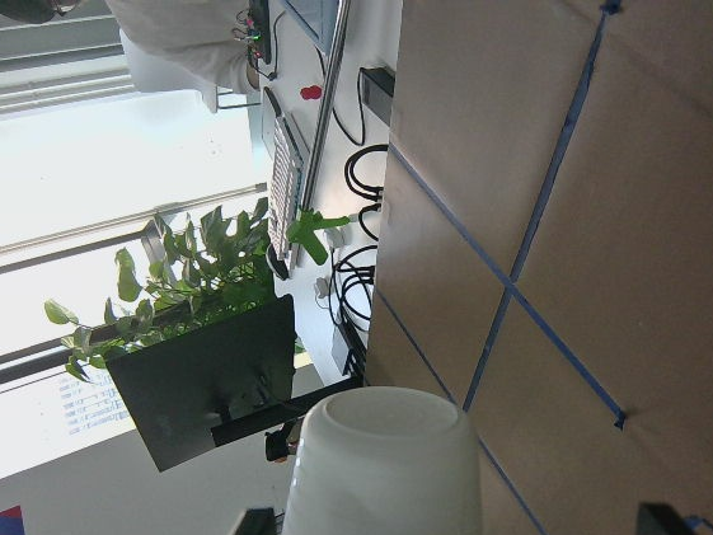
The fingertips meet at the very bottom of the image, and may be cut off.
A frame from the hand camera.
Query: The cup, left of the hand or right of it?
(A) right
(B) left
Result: (B) left
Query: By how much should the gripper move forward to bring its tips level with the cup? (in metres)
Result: 0.006 meters
